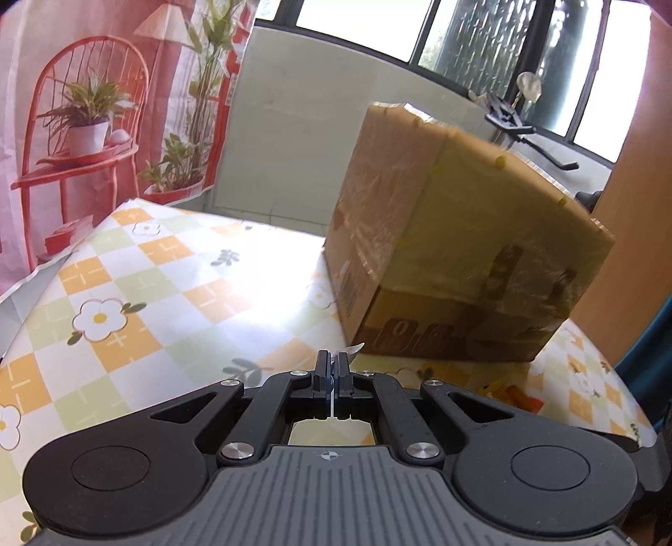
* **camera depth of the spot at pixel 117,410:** 0.18 meters.
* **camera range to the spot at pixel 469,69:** 1.53 meters.
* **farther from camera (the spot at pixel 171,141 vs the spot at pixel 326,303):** The spot at pixel 171,141.
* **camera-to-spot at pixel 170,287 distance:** 0.31 meters.
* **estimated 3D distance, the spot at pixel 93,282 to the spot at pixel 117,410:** 0.16 meters.
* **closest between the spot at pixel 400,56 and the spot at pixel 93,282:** The spot at pixel 93,282.
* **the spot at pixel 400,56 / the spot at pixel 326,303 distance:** 1.76 meters.
